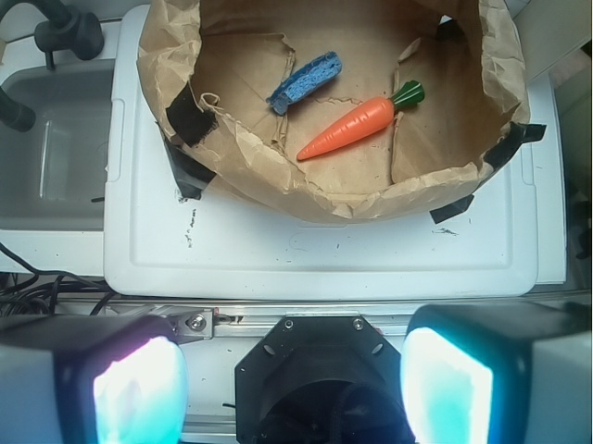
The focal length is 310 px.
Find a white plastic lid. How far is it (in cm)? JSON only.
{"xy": [315, 250], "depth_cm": 28.0}
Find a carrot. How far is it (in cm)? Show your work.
Position in the image: (354, 127)
Edge pixels: (298, 153), (424, 90)
Size in pixels = √((424 − 298)² + (153 − 90)²) = 141 px
Physical size ≈ 12.4 cm
Distance from the camera = focal length × physical size / size in pixels = 310 × 12.4 / 141 = 27.3 cm
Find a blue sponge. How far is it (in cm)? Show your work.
Position in the image: (304, 81)
Edge pixels: (270, 107), (339, 57)
Size in pixels = √((339 − 270)² + (107 − 57)²) = 85 px
Physical size ≈ 7.7 cm
Distance from the camera = focal length × physical size / size in pixels = 310 × 7.7 / 85 = 28.1 cm
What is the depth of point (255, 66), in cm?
28.6
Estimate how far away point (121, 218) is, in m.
0.285
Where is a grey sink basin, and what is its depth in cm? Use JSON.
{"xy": [51, 157], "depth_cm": 32.4}
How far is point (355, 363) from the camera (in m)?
0.226
